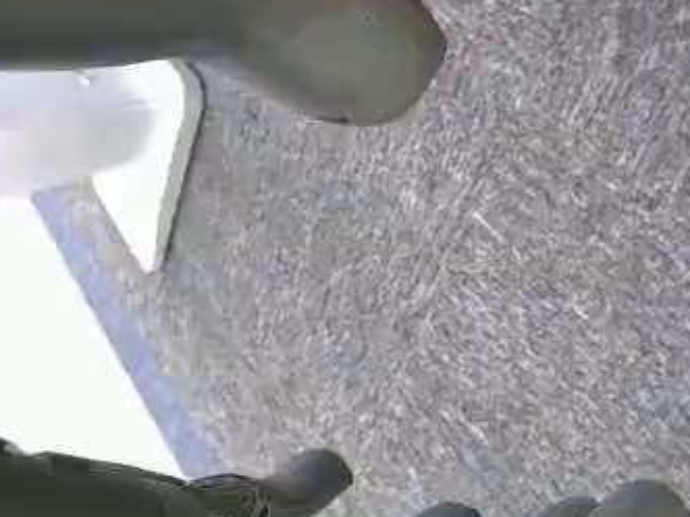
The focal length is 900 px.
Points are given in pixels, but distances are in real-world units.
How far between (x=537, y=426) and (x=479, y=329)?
120 millimetres

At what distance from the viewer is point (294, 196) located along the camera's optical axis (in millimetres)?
1178

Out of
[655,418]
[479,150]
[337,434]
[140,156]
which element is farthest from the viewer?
[140,156]

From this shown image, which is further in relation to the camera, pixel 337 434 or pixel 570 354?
pixel 337 434

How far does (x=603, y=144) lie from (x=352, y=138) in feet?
1.22

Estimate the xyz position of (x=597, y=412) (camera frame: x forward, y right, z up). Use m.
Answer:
(0.801, 0.233, -0.141)

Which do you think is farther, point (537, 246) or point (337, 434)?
point (337, 434)

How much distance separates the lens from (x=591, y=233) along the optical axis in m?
0.80

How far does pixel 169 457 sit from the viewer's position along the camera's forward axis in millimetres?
1523

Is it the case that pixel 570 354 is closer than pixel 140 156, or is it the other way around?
pixel 570 354

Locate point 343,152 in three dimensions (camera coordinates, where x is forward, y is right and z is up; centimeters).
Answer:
(109.7, 0.3, 12.6)

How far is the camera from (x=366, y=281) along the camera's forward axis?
1.07 meters

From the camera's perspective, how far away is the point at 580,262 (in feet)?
2.66

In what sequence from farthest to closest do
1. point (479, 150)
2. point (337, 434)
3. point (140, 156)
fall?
point (140, 156) → point (337, 434) → point (479, 150)

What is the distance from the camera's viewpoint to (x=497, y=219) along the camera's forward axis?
89.4cm

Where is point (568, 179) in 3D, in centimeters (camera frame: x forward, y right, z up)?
(81.9, 20.7, 7.2)

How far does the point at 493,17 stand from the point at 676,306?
345mm

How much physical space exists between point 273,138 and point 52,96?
37.5 cm

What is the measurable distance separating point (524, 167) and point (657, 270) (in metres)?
0.18

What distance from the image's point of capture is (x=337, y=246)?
43.86 inches

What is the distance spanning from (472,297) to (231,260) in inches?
19.18

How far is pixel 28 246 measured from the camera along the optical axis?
6.241ft

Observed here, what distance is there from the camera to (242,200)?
1284 mm
